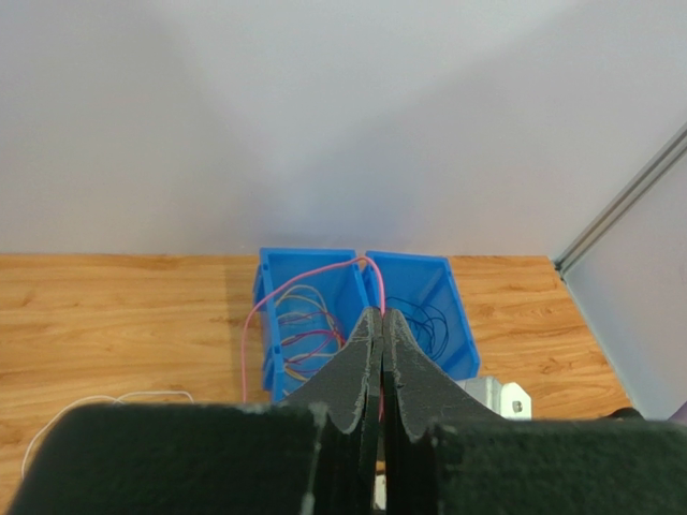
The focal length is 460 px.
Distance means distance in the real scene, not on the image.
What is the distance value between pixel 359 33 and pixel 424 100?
142mm

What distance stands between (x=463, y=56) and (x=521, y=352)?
1.806 ft

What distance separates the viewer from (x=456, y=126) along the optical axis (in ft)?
2.293

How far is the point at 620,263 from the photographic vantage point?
0.951 metres

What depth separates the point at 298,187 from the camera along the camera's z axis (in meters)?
0.735

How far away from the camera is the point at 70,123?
0.579 meters

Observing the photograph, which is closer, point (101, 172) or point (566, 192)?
point (101, 172)

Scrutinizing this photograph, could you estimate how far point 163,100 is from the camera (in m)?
0.577

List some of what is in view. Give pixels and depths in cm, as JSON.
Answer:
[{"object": "blue bins", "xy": [308, 256], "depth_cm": 73.0}]

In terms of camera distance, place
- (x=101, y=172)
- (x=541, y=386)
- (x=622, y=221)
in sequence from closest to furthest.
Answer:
1. (x=101, y=172)
2. (x=541, y=386)
3. (x=622, y=221)

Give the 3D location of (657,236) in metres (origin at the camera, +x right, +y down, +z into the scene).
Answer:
(0.632, -0.042, 0.872)

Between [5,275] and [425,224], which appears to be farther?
[425,224]

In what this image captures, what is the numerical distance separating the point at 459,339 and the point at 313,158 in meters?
0.364

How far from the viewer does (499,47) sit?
606mm

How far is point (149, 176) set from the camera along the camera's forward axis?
26.07 inches

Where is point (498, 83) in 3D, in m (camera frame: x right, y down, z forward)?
(0.224, -0.252, 0.650)

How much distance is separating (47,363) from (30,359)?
0.066 feet

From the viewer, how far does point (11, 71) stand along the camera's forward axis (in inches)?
20.45
